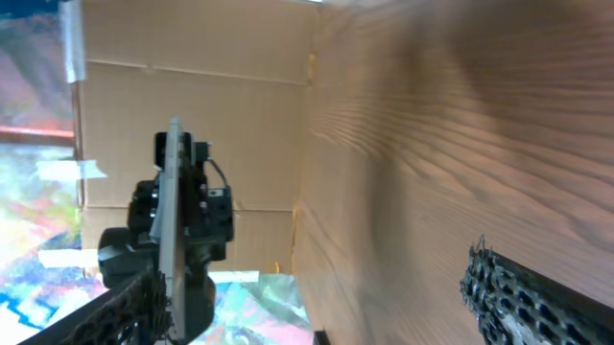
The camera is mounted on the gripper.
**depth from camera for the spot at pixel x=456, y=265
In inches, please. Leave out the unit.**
11.0

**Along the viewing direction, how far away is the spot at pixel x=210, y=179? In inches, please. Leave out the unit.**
34.1

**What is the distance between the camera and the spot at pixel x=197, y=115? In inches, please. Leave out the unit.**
31.8

